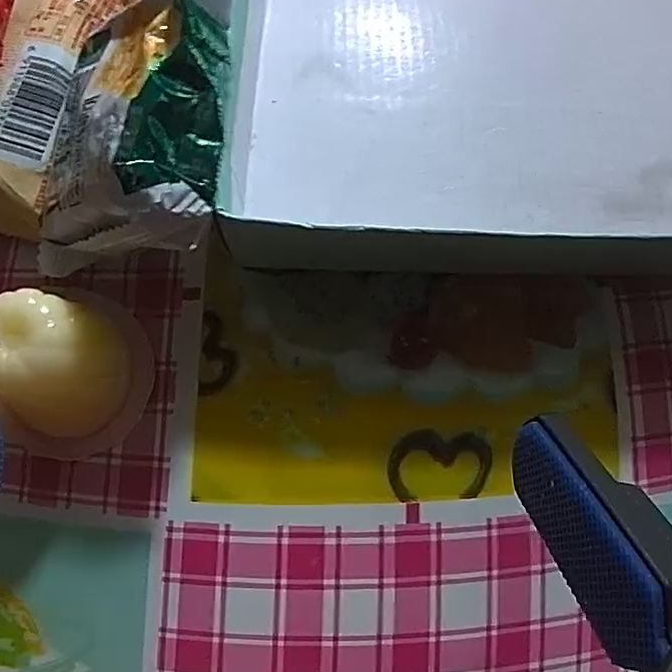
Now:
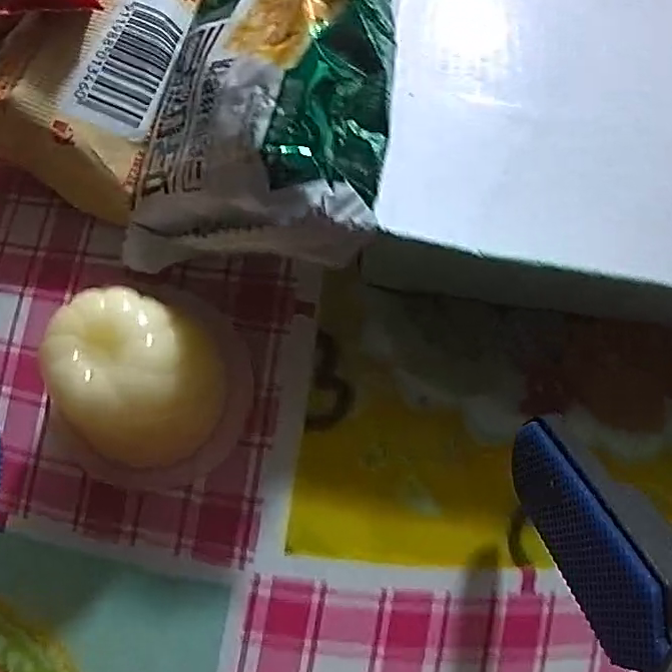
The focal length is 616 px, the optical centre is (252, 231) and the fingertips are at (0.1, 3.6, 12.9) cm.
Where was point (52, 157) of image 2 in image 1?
out of view
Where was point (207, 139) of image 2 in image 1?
[82, 163]
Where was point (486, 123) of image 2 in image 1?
[344, 117]
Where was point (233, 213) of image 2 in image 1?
[105, 218]
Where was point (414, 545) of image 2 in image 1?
[302, 486]
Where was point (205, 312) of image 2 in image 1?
[109, 307]
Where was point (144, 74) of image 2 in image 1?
[42, 115]
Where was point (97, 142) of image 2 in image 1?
[9, 176]
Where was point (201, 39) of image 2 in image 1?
[81, 80]
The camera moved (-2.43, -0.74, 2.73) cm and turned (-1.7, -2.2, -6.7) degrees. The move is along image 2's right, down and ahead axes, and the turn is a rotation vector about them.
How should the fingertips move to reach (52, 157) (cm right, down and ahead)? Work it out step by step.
Match in image 1: out of view, so can't triangulate
Estimated depth ≈ 14.7 cm
Right of the camera ≈ -5.0 cm
Down from the camera ≈ -1.8 cm
Offset = (right, down, depth) - fingertips = (-5.0, -1.8, 14.7) - (0.1, 3.6, 12.9) = (-5.1, -5.4, 1.8) cm
Is that point where the fingertips would close? no
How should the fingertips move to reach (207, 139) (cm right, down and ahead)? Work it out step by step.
Match in image 1: (82, 163)
Lens distortion: too large to triangulate
Estimated depth ≈ 11.6 cm
Right of the camera = (x - centre x) · depth / focal length = (207 - 252) · 11.6 / 616 = -0.8 cm
Down from the camera = (y - centre y) · depth / focal length = (139 - 231) · 11.6 / 616 = -1.7 cm
Offset = (right, down, depth) - fingertips = (-0.8, -1.7, 11.6) - (0.1, 3.6, 12.9) = (-0.9, -5.3, -1.3) cm
Is that point where the fingertips would close? no
